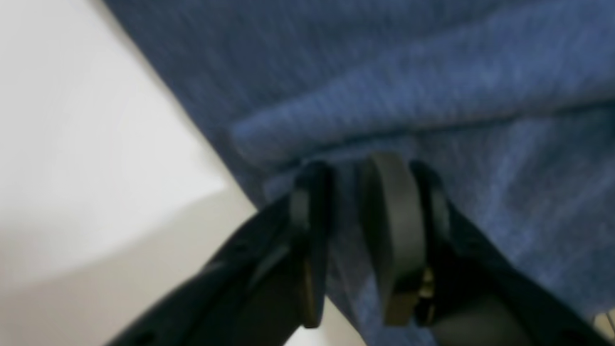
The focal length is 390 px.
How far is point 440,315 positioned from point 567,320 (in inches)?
1.31

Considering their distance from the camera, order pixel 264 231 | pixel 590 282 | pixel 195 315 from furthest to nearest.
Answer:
pixel 590 282, pixel 264 231, pixel 195 315

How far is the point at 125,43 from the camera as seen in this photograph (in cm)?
14.8

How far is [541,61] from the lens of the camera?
10.8cm

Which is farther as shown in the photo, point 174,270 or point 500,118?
point 174,270

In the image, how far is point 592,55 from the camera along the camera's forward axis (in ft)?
0.36

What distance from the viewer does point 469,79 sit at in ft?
0.36

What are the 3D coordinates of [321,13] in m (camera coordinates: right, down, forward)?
(0.005, -0.051, 0.129)

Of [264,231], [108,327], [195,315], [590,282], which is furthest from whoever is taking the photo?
[108,327]

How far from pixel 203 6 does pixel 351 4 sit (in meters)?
0.05

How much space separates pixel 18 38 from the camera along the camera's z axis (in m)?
0.16

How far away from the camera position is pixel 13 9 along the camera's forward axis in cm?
15.4

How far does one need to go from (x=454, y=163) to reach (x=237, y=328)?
86 mm

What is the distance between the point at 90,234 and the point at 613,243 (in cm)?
21.6

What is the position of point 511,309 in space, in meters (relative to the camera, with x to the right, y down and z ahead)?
(0.034, 0.023, 0.060)

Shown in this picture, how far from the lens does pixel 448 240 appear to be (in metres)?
0.08

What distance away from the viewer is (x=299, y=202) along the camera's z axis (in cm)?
9.1

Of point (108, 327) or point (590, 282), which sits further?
point (108, 327)

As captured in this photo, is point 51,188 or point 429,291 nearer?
point 429,291

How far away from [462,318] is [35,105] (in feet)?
0.56

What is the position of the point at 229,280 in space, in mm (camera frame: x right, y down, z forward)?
(-14, 20, 75)

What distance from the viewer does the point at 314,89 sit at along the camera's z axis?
5.42 inches

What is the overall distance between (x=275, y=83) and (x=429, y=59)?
0.176 ft
